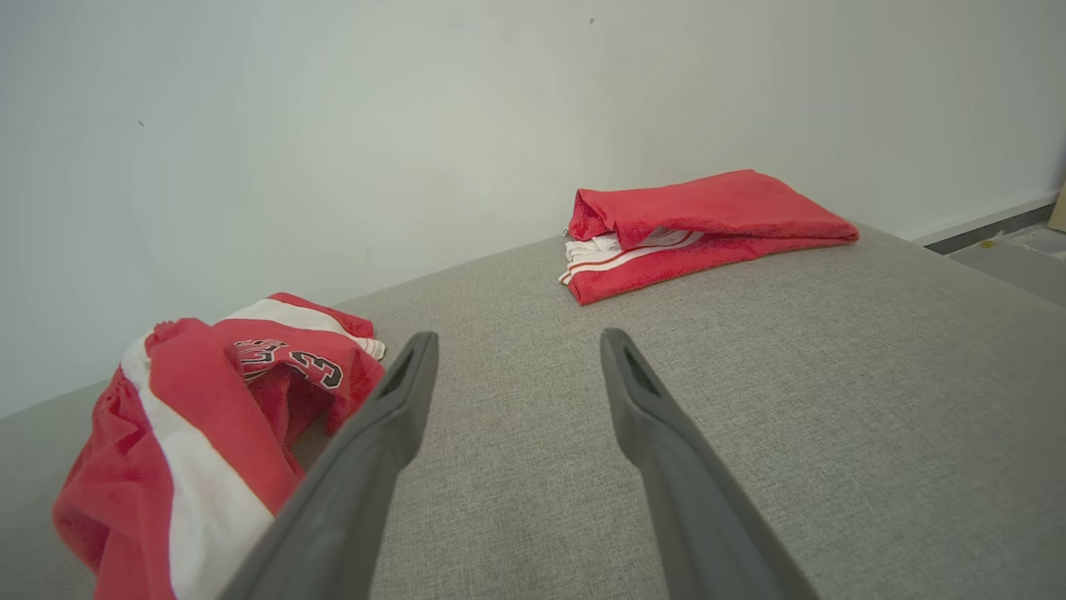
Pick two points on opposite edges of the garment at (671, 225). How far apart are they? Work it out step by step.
Physical size: about 21.2 cm
Edges: (566, 250), (801, 195)
Size in pixels = sqrt((801 - 566)^2 + (250 - 195)^2) = 241 px
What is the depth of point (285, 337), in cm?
23.1
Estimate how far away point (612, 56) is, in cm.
51.7
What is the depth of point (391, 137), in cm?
52.5
